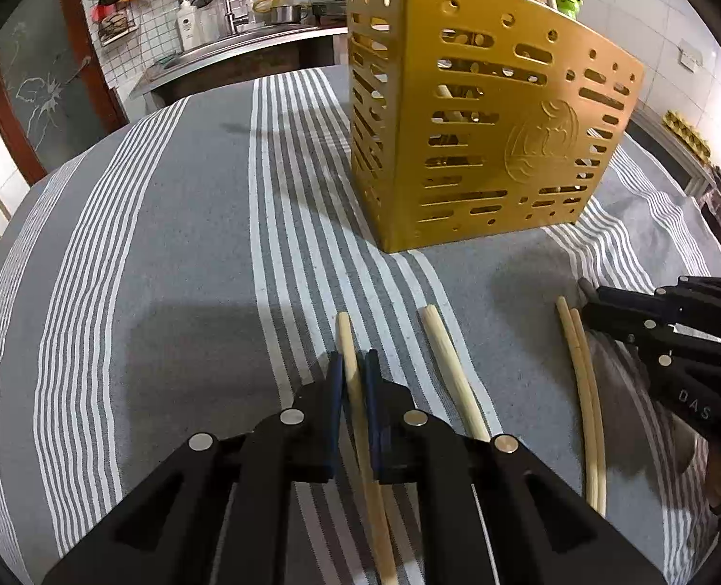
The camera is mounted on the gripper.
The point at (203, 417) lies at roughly 10.4cm from the camera.
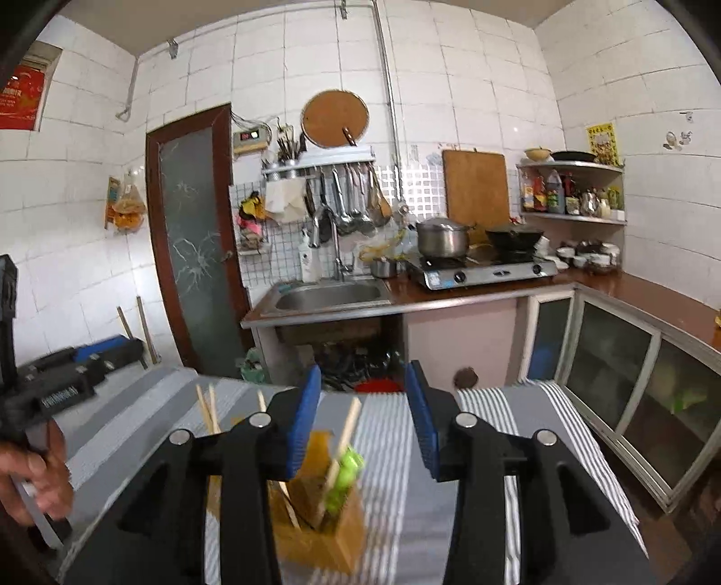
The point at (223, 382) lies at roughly 57.6cm from the camera.
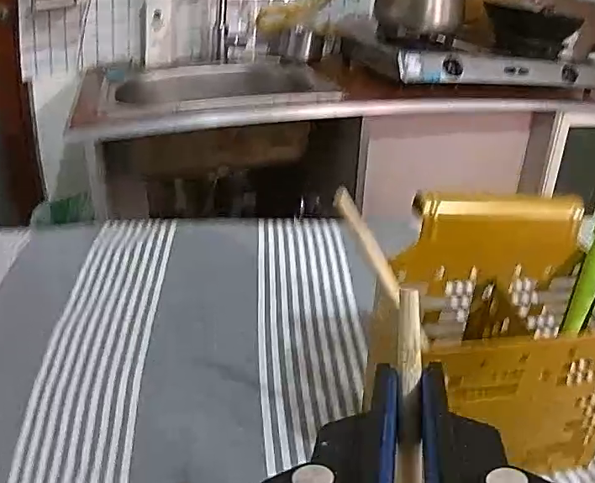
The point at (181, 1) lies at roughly 131.8cm from the camera.
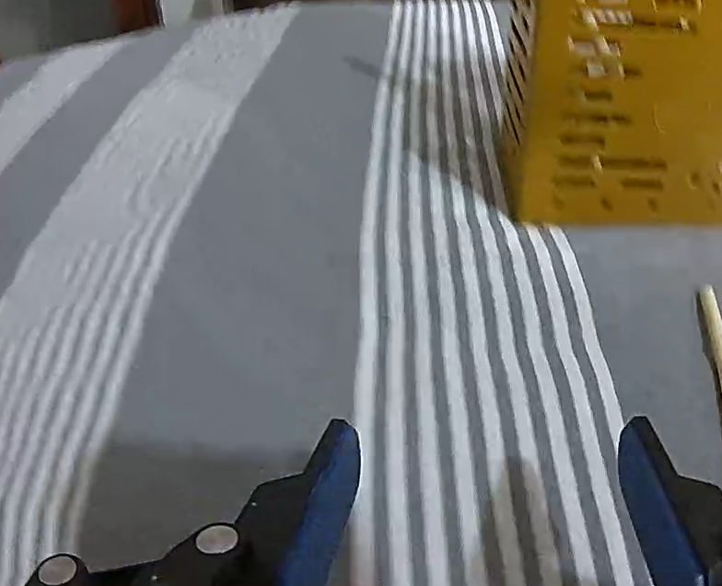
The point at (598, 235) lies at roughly 23.1cm from the camera.
